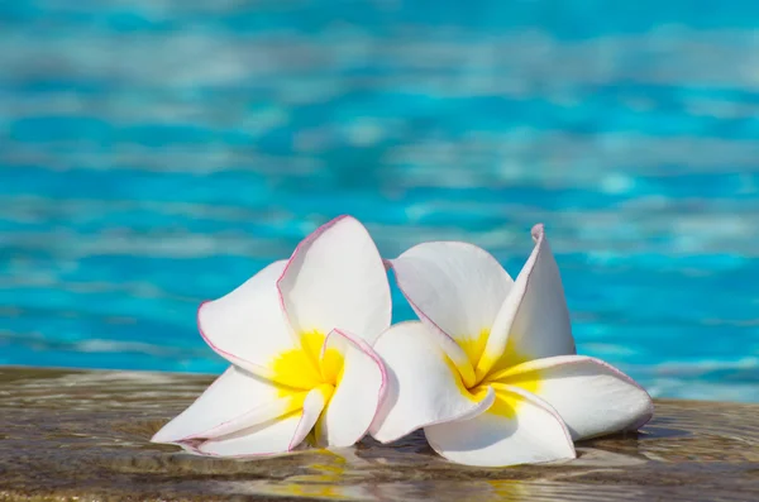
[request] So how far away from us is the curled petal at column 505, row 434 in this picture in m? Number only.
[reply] 0.440
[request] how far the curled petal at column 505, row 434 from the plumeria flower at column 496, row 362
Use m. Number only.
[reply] 0.025
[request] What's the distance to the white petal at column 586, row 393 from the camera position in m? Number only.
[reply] 0.455
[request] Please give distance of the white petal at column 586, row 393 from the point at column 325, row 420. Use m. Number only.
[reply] 0.070
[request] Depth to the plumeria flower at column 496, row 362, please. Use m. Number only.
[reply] 0.458
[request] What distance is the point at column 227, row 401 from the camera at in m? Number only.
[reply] 0.471
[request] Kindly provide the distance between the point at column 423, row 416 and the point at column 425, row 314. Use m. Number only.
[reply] 0.029
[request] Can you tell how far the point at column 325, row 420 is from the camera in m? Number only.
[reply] 0.451
